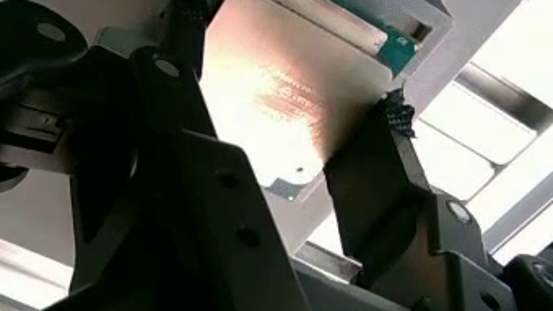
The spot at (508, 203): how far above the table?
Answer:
0.00 m
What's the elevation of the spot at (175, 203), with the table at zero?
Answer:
0.09 m
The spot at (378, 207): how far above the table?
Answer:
0.05 m
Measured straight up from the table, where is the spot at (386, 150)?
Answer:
0.04 m
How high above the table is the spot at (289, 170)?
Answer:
0.03 m
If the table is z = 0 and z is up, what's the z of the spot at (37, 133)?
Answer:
0.06 m
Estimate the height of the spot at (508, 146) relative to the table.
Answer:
0.00 m
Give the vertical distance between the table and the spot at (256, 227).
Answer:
0.09 m
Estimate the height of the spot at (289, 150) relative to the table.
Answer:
0.03 m
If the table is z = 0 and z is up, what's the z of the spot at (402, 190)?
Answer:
0.06 m
